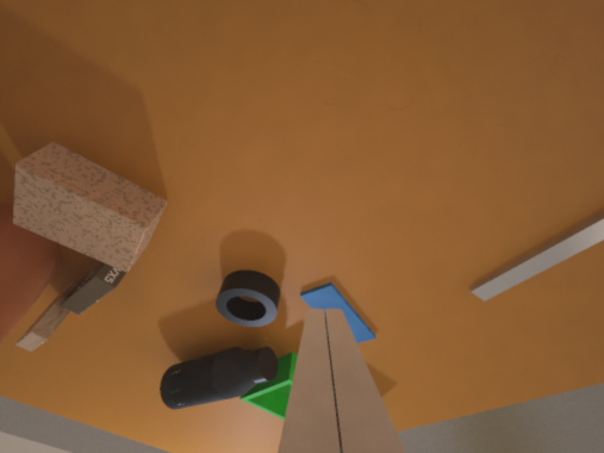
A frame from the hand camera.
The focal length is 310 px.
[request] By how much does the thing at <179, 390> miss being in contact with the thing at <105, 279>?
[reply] 4 inches
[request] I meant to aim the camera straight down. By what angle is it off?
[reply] 39 degrees
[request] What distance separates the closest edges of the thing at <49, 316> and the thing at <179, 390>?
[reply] 5 inches
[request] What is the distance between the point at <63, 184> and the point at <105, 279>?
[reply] 3 inches
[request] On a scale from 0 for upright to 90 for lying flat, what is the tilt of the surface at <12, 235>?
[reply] 7 degrees
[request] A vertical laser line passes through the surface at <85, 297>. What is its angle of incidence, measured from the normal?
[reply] 0 degrees
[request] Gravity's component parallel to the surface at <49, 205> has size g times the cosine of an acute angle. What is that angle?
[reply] 90 degrees
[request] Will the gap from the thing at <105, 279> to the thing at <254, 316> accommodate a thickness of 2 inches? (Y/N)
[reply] Y
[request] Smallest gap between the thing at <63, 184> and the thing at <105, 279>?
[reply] 1 inch
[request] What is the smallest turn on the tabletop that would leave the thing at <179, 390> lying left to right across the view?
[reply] 32 degrees
